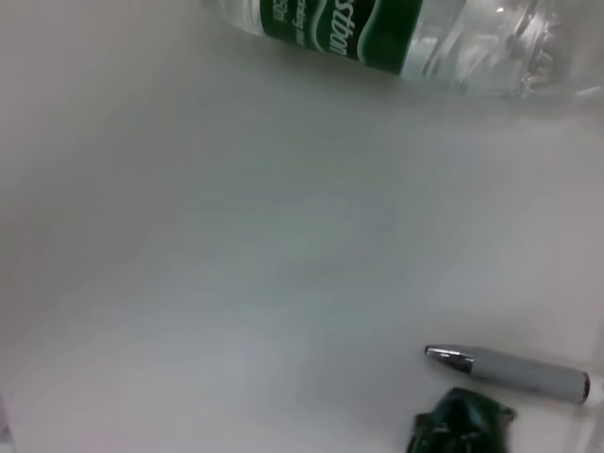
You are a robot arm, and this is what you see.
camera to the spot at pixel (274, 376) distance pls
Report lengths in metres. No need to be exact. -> 0.21 metres
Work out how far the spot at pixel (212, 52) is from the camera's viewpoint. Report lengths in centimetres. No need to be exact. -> 24 centimetres
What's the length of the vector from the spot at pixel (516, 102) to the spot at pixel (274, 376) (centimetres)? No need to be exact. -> 14 centimetres
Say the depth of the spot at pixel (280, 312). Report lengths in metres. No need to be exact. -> 0.22 metres
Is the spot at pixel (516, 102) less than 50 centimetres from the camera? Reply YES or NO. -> YES
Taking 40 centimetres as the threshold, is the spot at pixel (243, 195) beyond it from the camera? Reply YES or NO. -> NO
